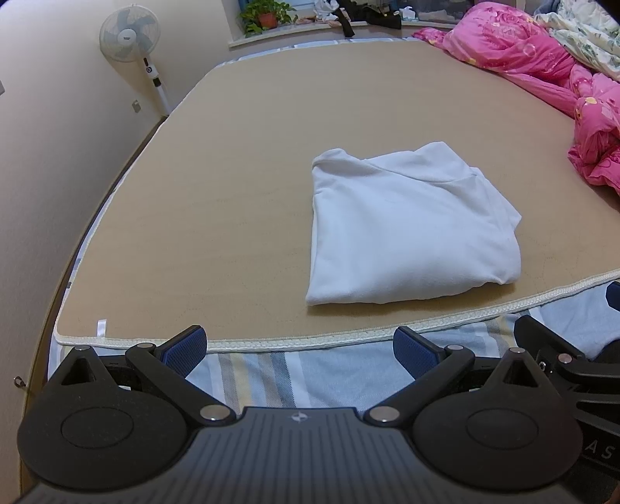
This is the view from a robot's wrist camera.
The point at [78, 206] from the point at [86, 158], distance (inches)? Return JSON.
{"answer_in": 11.2}
What is the depth value of the tan mat seen at [233, 175] (inches)? Return JSON.
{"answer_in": 20.7}
Straight-line distance, the point at [112, 337] to the white garment seen at [407, 229] (inches)? Return JSON.
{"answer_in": 16.6}
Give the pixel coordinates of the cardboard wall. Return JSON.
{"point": null}
